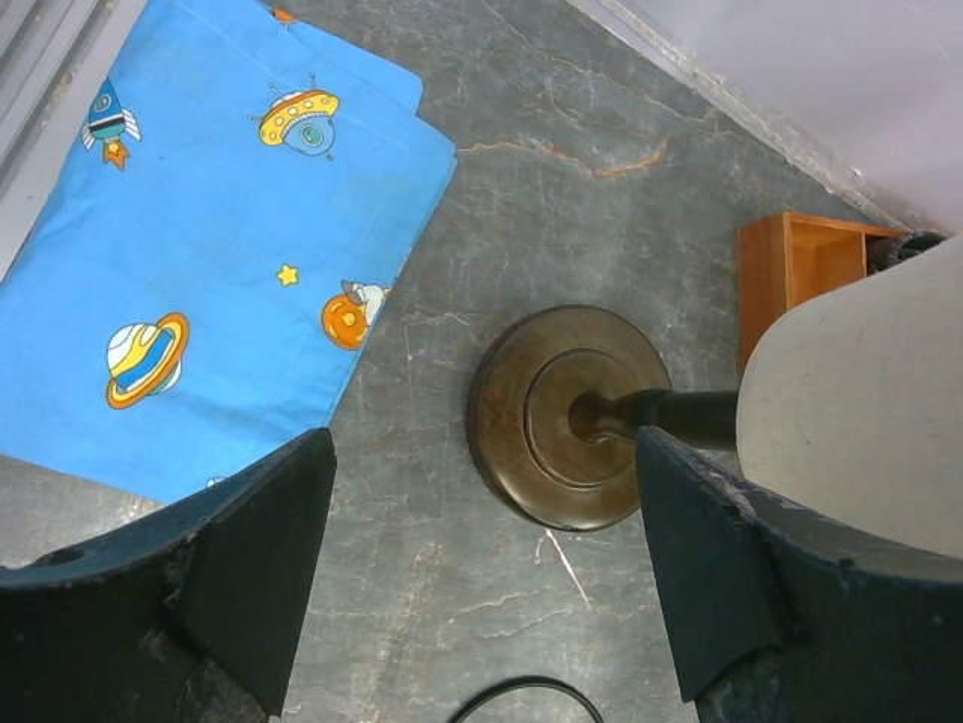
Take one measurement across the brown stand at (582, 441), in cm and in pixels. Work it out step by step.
Actual size ≈ 14.9 cm
Edges: (531, 520), (647, 342)
Size in pixels = √((647 − 531)² + (520 − 342)²) = 212 px
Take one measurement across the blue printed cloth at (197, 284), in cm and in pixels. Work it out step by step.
Actual size ≈ 29.2 cm
Edges: (100, 480), (324, 33)
Size in pixels = √((324 − 100)² + (480 − 33)²) = 500 px
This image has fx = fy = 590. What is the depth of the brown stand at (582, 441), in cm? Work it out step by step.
Distance from the camera = focal length × actual size ÷ size in pixels = 590 × 14.9 ÷ 212 = 41.5 cm
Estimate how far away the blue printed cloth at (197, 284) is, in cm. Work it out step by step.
Distance from the camera = focal length × actual size ÷ size in pixels = 590 × 29.2 ÷ 500 = 34.5 cm
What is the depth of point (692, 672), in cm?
10.7
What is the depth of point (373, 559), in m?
0.36
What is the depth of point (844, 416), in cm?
16.9
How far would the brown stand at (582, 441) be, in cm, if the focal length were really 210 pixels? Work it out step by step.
Distance from the camera = focal length × actual size ÷ size in pixels = 210 × 14.9 ÷ 212 = 14.8 cm
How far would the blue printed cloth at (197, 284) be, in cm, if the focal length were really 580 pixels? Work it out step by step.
Distance from the camera = focal length × actual size ÷ size in pixels = 580 × 29.2 ÷ 500 = 33.9 cm
